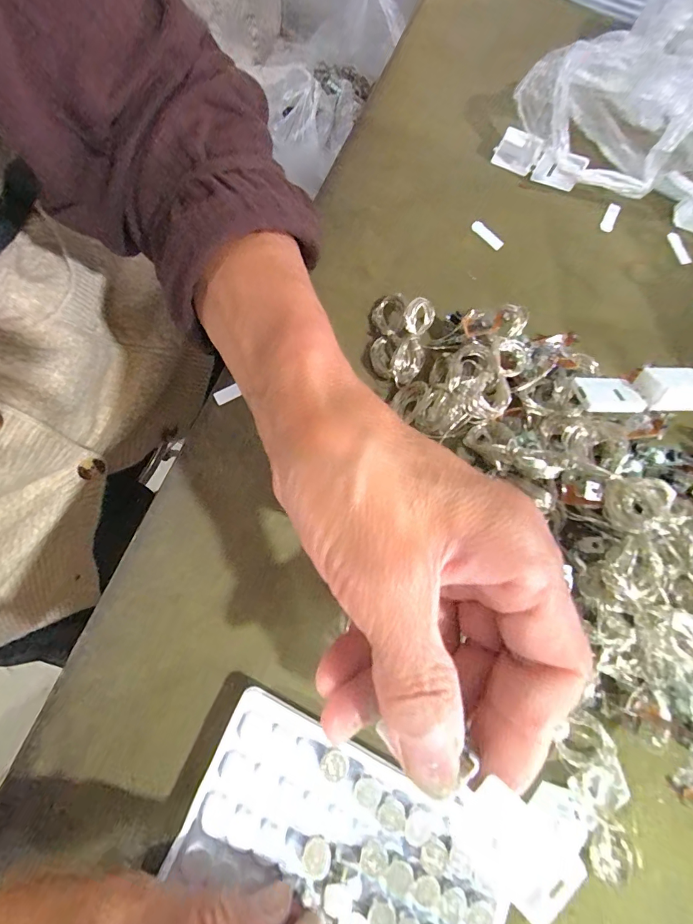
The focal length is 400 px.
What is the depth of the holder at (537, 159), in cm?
25.4
